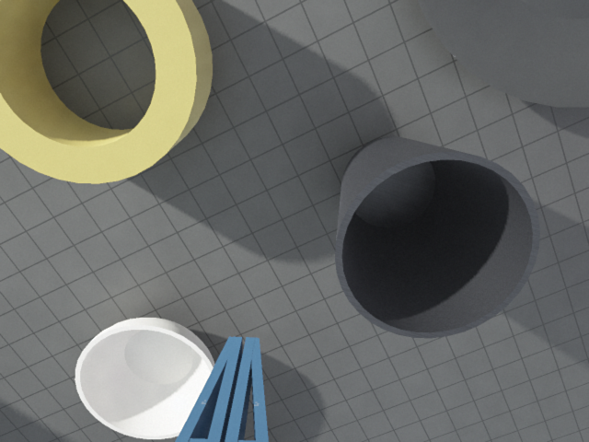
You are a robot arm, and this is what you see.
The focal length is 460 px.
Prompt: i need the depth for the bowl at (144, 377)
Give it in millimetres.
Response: 330 mm

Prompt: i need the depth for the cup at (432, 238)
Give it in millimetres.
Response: 265 mm

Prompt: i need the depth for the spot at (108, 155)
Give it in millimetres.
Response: 228 mm

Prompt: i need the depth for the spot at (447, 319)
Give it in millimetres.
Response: 212 mm

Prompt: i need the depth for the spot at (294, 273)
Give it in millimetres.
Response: 306 mm

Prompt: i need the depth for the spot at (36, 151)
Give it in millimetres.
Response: 227 mm

